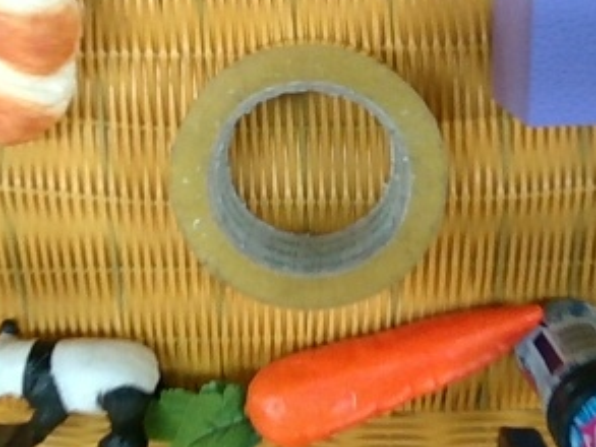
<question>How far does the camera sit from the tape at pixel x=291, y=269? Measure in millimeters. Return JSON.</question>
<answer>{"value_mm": 336}</answer>
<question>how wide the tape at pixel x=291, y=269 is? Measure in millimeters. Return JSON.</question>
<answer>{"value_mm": 112}</answer>
